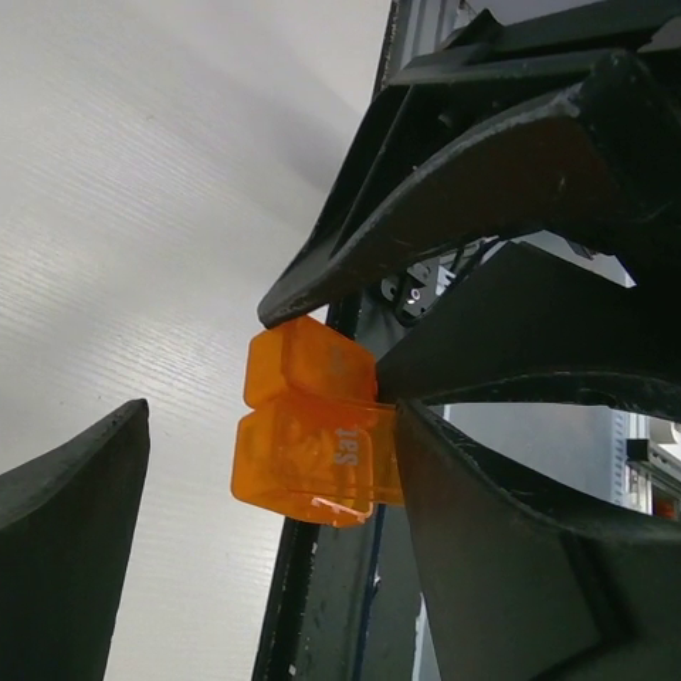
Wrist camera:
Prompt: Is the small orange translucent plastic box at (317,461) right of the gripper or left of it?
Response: right

